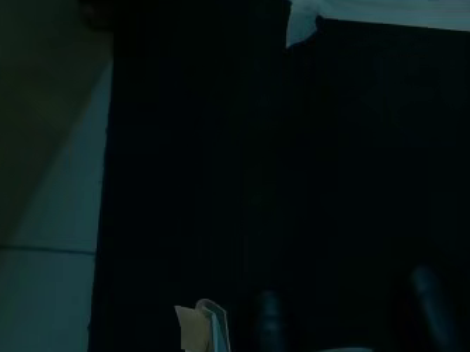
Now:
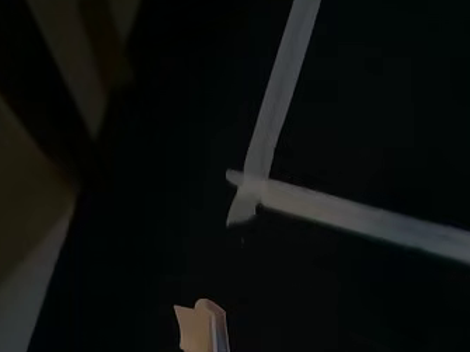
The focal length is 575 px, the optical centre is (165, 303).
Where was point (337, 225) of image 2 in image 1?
[406, 24]
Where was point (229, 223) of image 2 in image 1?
[288, 46]
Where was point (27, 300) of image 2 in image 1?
[86, 177]
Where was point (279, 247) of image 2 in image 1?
[349, 61]
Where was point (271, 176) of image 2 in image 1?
out of view
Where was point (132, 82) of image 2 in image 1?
out of view
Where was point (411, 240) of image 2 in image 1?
out of view
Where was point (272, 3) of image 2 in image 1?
out of view
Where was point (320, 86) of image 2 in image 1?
out of view
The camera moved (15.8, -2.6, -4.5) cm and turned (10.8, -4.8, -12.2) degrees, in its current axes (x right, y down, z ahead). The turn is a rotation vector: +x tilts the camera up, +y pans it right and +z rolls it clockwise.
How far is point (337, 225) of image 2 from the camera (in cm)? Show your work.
Match in image 1: (406, 24)
Lens distortion: small
With the camera's turn undone = (406, 24) rotated by (-10.8, 4.8, 12.2) degrees = (489, 198)
Disparity in x = 489 - 337 = 152 px
Pixels from centre = 489 - 165 = 324 px
Depth = (focal length * move right - pixels from centre * move ahead) / disparity = (575 * 15.8 - 324 * (-4.5)) / 152 = (9085 - (-1458)) / 152 = 10543 / 152 = 69.4 cm
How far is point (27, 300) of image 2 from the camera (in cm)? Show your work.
Match in image 1: (86, 177)
Lens distortion: small
With the camera's turn undone = (86, 177) rotated by (-10.8, 4.8, 12.2) degrees = (152, 279)
Disparity in x = 152 - 27 = 125 px
Pixels from centre = 152 - 165 = -13 px
Depth = (focal length * move right - pixels from centre * move ahead) / disparity = (575 * 15.8 - (-13) * (-4.5)) / 125 = (9085 - 58.5) / 125 = 9026.5 / 125 = 72.2 cm
